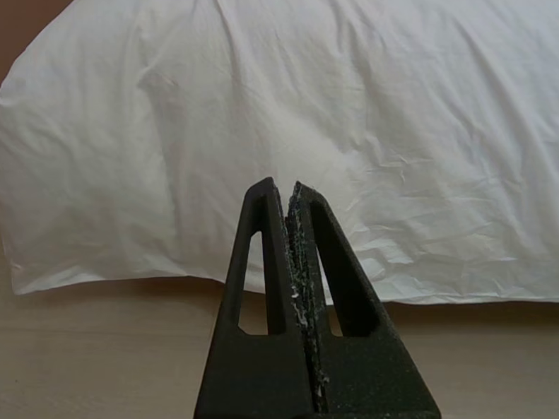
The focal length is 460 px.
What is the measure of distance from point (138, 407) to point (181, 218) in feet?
1.08

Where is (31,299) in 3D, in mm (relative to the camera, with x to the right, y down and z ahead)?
(-517, 188, 918)

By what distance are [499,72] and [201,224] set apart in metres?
0.46

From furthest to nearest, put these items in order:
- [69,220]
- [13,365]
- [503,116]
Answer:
[13,365], [69,220], [503,116]

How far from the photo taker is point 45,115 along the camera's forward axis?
0.62 m

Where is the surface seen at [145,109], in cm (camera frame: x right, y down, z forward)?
(-19.3, -14.4, 64.8)

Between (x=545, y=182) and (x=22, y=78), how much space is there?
0.73m

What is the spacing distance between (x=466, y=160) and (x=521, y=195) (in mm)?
93

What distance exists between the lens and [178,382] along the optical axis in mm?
788

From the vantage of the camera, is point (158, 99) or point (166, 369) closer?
point (158, 99)

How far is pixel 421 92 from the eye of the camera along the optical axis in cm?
59.9

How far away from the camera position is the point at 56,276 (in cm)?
80.0

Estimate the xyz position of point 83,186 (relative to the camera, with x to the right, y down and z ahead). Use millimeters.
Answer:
(-294, -34, 668)

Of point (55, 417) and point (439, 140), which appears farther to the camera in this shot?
point (55, 417)

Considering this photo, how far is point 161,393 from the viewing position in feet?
2.53

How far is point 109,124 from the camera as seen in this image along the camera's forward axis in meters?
0.64

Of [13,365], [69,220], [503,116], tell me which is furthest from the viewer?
[13,365]

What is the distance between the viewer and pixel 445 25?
59.8cm

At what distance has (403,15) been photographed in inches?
23.62

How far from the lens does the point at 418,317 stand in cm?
90.7

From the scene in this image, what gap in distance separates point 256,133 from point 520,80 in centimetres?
34.4

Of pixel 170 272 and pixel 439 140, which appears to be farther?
pixel 170 272

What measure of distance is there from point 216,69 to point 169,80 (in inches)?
2.69
